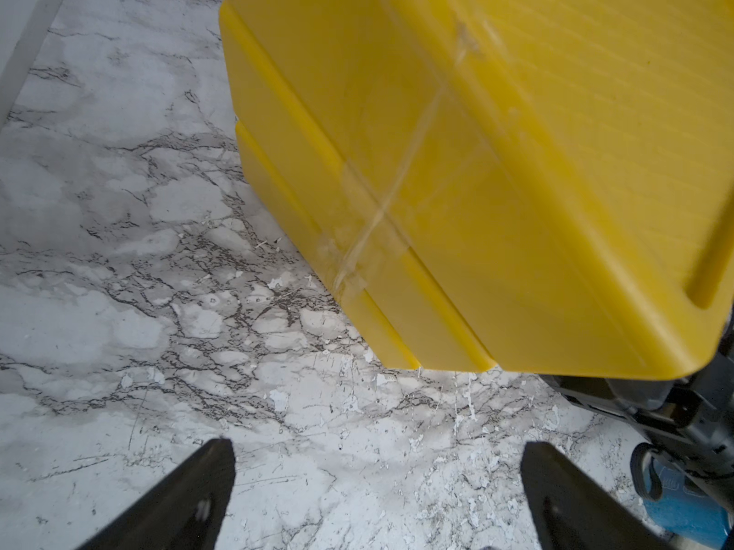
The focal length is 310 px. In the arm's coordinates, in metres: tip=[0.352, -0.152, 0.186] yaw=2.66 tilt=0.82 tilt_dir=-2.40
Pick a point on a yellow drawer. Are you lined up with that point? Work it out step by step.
Yellow drawer: pixel (527, 161)
Going straight down, the gripper lands at: (305, 407)
Offset right in the picture ~ 0.022 m
Offset up in the picture ~ 0.069 m
Picture right, in the arm's axes = (cos(yaw), sin(yaw)) = (cos(2.66), sin(2.66)) = (-0.886, 0.463)
Picture up, in the arm's axes = (-sin(yaw), cos(yaw)) = (-0.463, -0.886)
Move = offset right * picture right + offset up * picture up = 0.022 * (-0.886, 0.463) + 0.069 * (-0.463, -0.886) = (-0.051, -0.051) m
Target = tip + move = (0.352, -0.152) + (-0.051, -0.051) = (0.301, -0.203) m
Length of the move = sqrt((-0.051)**2 + (-0.051)**2) = 0.072 m
Lined up (within 0.02 m)? 0.072 >= 0.02, so no
